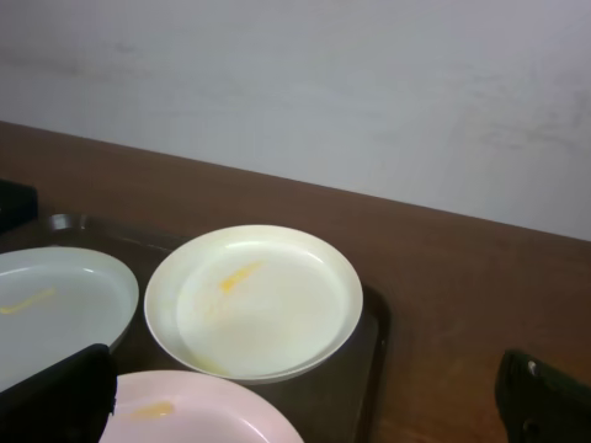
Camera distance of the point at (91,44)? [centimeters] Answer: 68.6 centimeters.
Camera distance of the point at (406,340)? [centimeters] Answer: 35.6 centimeters.
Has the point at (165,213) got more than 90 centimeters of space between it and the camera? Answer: No.
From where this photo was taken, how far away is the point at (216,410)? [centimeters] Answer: 26.5 centimeters.
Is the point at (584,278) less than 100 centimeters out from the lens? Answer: Yes.
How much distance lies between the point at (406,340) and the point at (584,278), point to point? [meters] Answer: 0.276 meters.
